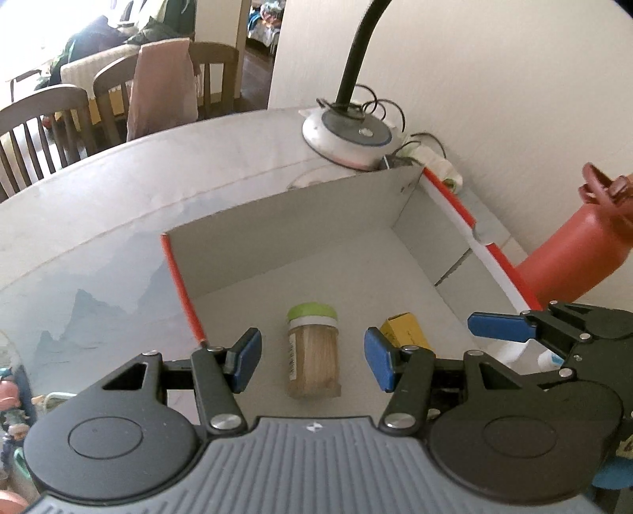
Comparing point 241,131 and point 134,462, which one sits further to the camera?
point 241,131

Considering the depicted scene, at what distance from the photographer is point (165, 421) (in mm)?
55

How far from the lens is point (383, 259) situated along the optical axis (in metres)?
0.346

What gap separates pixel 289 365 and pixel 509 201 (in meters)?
0.503

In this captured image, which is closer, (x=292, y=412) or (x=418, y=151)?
(x=292, y=412)

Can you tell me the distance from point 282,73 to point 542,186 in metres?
0.859

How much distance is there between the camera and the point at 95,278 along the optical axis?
25.8 centimetres

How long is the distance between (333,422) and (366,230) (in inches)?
11.90

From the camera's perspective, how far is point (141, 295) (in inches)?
10.38

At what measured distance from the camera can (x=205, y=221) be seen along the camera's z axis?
0.206 metres

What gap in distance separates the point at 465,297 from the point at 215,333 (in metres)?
0.265

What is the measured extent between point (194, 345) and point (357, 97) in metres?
0.685

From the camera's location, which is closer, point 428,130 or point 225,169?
point 225,169

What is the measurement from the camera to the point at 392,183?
294 millimetres

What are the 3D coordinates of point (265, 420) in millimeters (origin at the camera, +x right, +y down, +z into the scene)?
(-11, 36, 60)

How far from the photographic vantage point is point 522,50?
1.014 ft

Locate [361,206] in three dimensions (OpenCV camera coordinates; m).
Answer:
(0.050, -0.059, 0.300)

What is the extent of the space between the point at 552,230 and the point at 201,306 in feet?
1.890

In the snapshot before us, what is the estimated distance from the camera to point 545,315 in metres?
0.147

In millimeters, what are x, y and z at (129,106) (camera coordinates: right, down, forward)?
(-531, -453, 648)

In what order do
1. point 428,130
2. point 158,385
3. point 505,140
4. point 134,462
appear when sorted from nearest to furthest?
point 134,462
point 158,385
point 505,140
point 428,130

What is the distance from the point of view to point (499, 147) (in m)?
0.445

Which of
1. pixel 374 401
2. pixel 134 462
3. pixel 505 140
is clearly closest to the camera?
pixel 134 462
